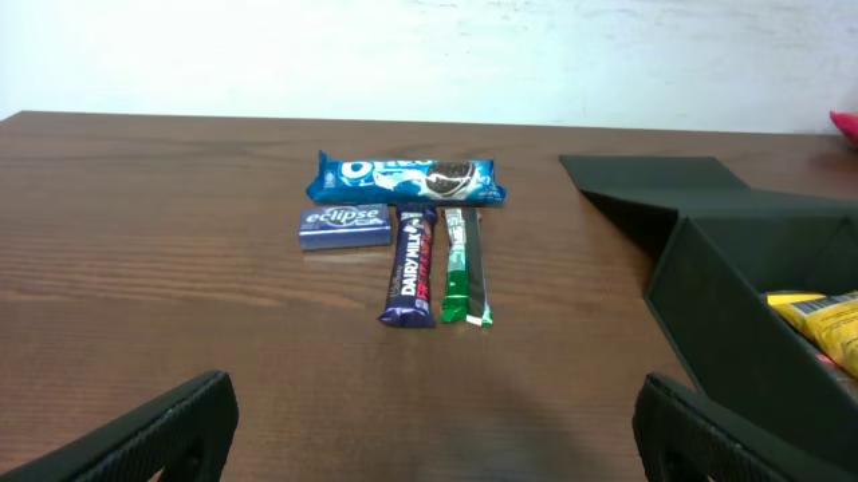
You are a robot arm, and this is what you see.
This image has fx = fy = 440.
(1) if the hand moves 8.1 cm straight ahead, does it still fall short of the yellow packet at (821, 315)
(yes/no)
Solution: Yes.
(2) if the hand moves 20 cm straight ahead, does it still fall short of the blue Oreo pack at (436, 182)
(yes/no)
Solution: Yes.
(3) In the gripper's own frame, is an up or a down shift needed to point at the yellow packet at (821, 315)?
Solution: Down.
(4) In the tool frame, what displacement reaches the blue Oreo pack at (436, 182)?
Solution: 0.3 cm to the right, then 5.8 cm down, then 32.1 cm forward.
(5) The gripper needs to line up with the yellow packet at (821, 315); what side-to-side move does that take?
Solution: 27.0 cm to the right.
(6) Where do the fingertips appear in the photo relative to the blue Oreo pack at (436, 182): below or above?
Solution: Below.
